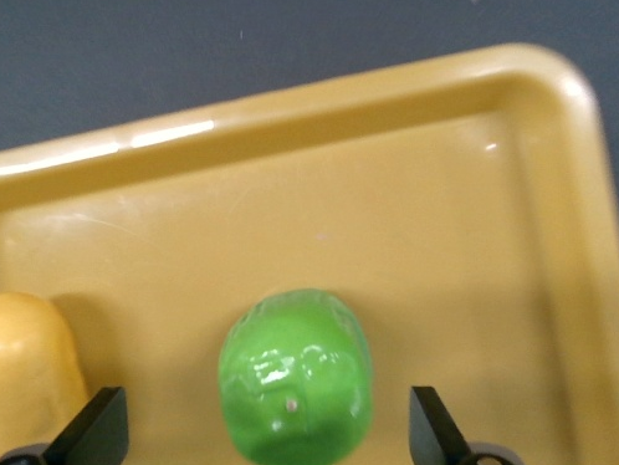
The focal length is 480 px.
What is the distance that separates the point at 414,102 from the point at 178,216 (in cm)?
13.0

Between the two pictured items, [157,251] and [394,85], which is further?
[157,251]

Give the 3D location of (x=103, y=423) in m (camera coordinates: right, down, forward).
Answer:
(-0.057, 0.053, 0.129)

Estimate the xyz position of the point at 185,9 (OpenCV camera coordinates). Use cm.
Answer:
(-6.4, -11.5, 24.5)

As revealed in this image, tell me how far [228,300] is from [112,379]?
73 mm

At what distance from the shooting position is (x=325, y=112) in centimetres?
22.3

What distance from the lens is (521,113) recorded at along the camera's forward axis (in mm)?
239

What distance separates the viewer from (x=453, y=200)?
0.244 meters

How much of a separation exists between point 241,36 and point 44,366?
0.593ft

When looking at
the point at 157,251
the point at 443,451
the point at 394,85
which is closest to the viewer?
the point at 443,451

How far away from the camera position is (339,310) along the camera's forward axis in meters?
0.215

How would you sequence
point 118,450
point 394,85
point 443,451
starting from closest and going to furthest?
point 443,451
point 118,450
point 394,85

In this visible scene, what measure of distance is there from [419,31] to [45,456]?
23.8 cm

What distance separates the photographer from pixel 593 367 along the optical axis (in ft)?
0.759

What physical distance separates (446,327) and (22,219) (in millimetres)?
225

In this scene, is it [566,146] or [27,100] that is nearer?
[566,146]

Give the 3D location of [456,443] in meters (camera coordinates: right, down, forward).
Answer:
(0.035, 0.051, 0.117)

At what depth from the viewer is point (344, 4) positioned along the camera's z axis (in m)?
0.246

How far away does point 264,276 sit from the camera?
0.802 feet

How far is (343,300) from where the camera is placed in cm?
24.4

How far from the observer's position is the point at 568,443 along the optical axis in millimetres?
244

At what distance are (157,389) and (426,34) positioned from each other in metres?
0.229

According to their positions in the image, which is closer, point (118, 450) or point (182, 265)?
point (118, 450)
